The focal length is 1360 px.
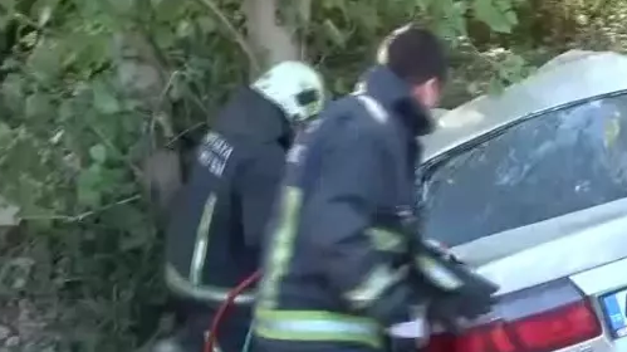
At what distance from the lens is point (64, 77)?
574cm

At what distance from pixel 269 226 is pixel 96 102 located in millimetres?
1297

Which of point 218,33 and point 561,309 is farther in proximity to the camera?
point 218,33

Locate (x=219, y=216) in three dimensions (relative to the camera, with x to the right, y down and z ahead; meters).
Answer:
(-0.31, 0.14, 4.57)

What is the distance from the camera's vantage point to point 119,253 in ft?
19.1

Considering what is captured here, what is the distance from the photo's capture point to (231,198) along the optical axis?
454 cm

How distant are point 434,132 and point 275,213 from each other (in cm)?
70

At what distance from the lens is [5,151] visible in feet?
18.7

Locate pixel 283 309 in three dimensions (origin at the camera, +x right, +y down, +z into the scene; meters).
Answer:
(-0.08, 0.36, 3.70)

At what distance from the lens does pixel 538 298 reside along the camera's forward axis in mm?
3711

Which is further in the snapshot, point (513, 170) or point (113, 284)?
point (113, 284)

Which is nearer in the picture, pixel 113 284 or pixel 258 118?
pixel 258 118

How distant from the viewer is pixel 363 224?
3.50 metres

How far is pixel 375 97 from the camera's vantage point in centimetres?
365

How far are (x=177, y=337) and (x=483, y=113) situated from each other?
1398 mm

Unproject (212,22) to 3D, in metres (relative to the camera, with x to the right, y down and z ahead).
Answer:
(-0.41, -0.63, 5.61)

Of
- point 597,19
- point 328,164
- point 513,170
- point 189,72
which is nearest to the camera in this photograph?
point 328,164

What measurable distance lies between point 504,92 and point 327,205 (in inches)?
50.8

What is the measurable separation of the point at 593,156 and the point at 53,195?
2.40 meters

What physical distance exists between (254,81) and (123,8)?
1.94ft

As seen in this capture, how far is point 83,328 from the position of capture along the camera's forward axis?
5.59 m

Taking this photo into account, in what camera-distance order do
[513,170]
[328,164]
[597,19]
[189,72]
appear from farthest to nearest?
[597,19], [189,72], [513,170], [328,164]

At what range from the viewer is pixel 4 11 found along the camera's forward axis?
5857mm
